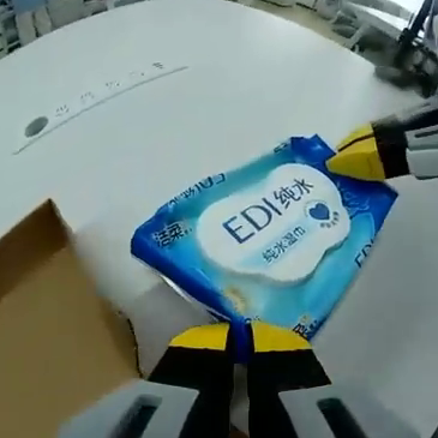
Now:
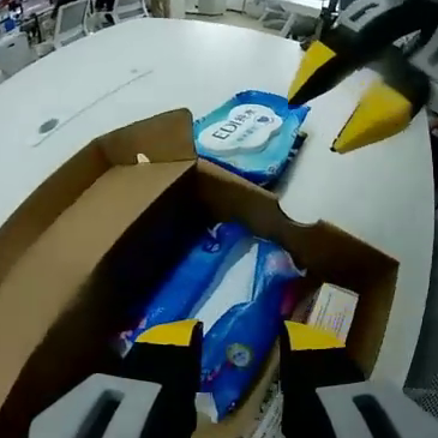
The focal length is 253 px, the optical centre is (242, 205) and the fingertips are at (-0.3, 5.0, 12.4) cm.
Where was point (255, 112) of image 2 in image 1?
[309, 188]
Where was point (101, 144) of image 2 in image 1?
[57, 208]
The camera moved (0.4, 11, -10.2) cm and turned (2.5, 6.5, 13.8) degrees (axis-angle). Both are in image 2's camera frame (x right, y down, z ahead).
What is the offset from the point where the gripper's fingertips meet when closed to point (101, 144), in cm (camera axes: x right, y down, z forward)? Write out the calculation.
Same point in image 1: (57, 208)
Lens distortion: too large to triangulate
Depth ≈ 24.3 cm
Right of the camera ≈ -15.5 cm
Down from the camera ≈ -6.7 cm
Offset = (right, down, depth) - fingertips = (-15.5, -6.7, 24.3) - (-0.3, 5.0, 12.4) = (-15.2, -11.7, 11.9) cm
Is that point where the fingertips would close? no
